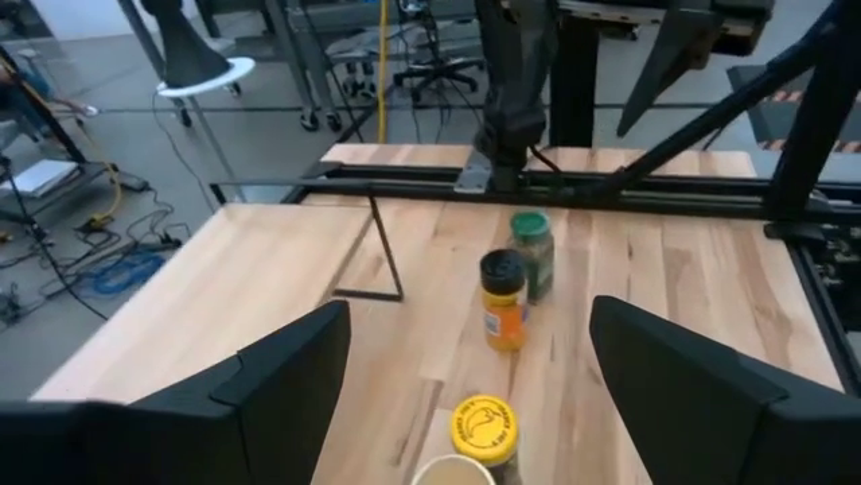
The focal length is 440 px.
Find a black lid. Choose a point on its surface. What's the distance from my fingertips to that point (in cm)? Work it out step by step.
Where the fingertips would meet: pixel (474, 323), depth ≈ 11.0 cm
Black lid: pixel (503, 264), depth ≈ 42.4 cm
Forward = object depth - fingertip depth = 42.4 - 11.0 = 31.4 cm
Right of the fingertips ≈ 5.8 cm
Down from the fingertips ≈ -0.2 cm
Straight-line distance = sqrt(forward^2 + right^2 + down^2) = sqrt(31.4^2 + 5.8^2 + (-0.2)^2) = 31.9 cm
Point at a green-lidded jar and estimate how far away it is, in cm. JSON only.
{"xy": [530, 222], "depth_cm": 47.4}
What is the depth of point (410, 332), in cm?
52.1
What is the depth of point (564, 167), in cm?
74.0
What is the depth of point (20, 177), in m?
2.57
